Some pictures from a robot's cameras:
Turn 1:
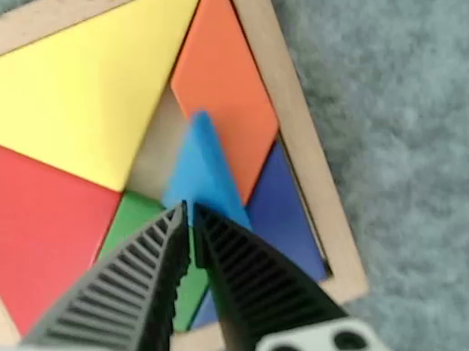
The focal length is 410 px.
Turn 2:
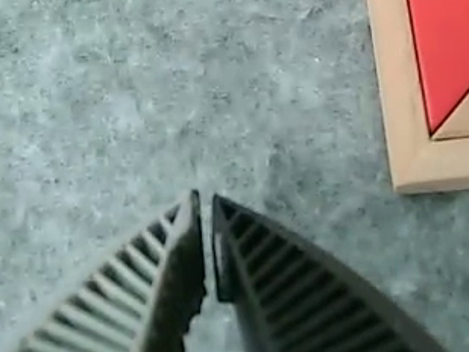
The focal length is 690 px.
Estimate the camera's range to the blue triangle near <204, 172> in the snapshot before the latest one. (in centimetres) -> ~12.5 centimetres
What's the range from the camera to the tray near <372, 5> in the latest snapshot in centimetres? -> ~17.4 centimetres
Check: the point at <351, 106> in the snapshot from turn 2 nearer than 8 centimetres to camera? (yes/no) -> no
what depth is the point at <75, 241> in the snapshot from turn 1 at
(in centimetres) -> ~13.3 centimetres
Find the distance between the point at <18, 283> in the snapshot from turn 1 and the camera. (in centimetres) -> ~13.7 centimetres
